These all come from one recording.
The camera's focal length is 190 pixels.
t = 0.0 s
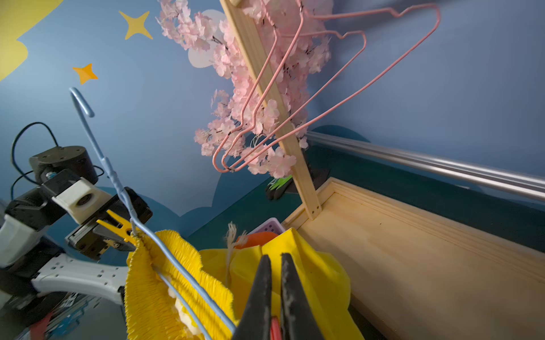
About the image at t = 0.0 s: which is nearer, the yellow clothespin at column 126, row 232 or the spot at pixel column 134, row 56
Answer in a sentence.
Checking the yellow clothespin at column 126, row 232 against the spot at pixel column 134, row 56, the one with less depth is the yellow clothespin at column 126, row 232.
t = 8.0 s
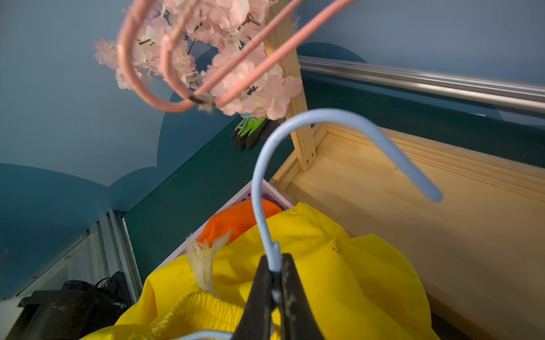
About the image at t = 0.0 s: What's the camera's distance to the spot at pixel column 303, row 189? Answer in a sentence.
The spot at pixel column 303, row 189 appears at a camera distance of 54.9cm.
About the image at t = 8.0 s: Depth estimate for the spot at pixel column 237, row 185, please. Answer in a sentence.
Relative to the camera, the spot at pixel column 237, row 185 sits at a depth of 50.5cm.
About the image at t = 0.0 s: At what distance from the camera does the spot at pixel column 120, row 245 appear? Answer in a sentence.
The spot at pixel column 120, row 245 has a depth from the camera of 29.6cm.
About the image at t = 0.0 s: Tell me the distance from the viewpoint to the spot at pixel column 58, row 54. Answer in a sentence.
The camera sees the spot at pixel column 58, row 54 at a depth of 54.6cm.
